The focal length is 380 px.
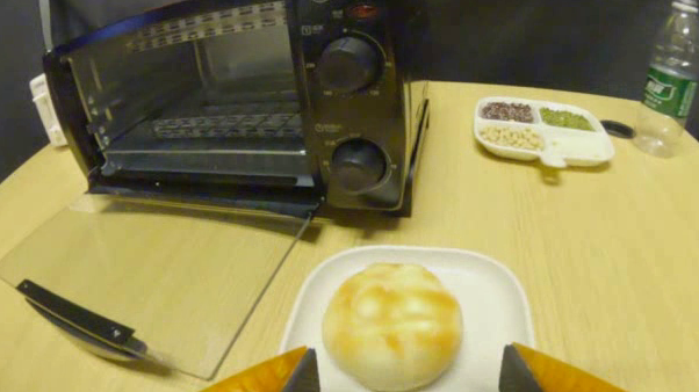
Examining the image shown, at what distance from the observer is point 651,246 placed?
23.0 cm

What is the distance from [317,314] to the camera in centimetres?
23.5

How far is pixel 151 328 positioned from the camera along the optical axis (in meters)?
0.232

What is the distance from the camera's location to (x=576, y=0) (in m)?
0.475

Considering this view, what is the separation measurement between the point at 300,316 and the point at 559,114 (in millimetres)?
405

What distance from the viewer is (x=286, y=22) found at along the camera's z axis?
8.64 inches

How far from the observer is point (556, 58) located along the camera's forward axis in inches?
21.40

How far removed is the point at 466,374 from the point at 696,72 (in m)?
0.430

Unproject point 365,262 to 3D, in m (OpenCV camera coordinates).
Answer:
(0.011, 0.054, 0.263)

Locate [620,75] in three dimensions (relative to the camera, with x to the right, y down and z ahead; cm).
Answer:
(49.3, -26.6, 52.2)

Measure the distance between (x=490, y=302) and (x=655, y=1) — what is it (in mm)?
710

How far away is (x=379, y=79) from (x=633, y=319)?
0.812 ft

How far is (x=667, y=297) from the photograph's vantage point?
18.6 centimetres

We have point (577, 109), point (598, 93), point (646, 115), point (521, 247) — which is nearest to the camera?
point (521, 247)

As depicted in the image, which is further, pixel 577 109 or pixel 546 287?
pixel 577 109

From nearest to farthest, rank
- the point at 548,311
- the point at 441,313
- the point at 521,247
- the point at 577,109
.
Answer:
the point at 441,313 < the point at 548,311 < the point at 521,247 < the point at 577,109

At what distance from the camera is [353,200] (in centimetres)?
28.6

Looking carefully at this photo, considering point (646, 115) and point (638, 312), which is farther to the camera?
point (646, 115)

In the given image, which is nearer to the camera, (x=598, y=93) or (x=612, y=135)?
(x=612, y=135)

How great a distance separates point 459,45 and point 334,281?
1.723 ft

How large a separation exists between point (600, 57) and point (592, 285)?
21.65 inches

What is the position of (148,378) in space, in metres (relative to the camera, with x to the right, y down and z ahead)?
(-0.144, 0.136, 0.196)

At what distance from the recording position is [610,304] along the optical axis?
0.197 metres
